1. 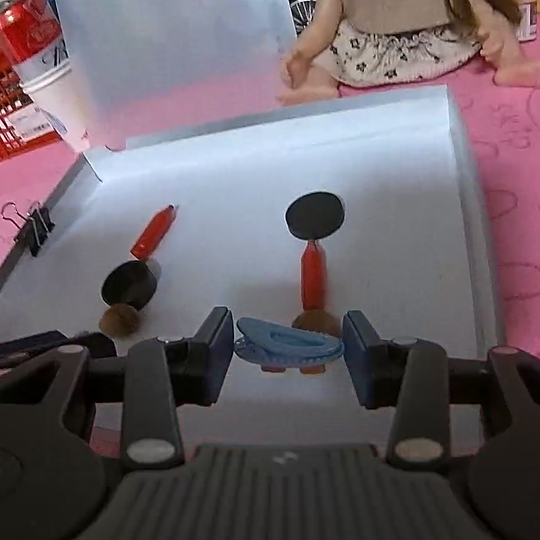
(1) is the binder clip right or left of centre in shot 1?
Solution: left
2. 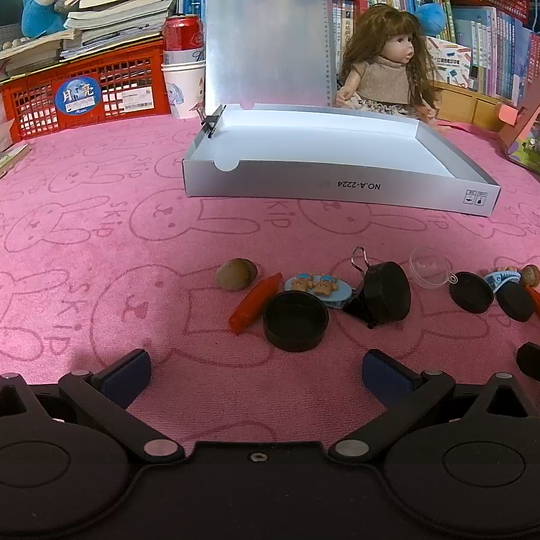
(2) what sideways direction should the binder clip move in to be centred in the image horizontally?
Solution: left
